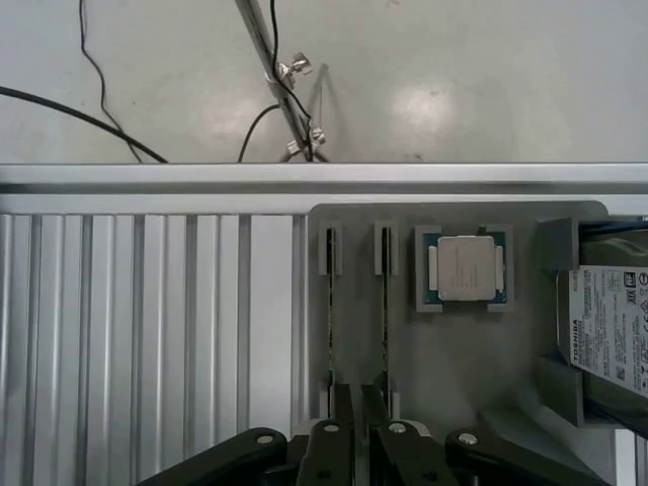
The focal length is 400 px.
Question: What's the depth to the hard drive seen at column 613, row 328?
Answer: 20.8 cm

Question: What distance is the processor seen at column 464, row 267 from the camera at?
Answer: 26.2 cm

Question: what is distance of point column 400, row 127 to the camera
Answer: 115.2 cm

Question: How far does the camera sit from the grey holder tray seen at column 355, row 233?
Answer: 28.0 cm

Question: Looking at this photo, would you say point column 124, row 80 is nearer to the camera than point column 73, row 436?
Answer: no

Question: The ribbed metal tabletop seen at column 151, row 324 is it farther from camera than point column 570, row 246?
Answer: yes

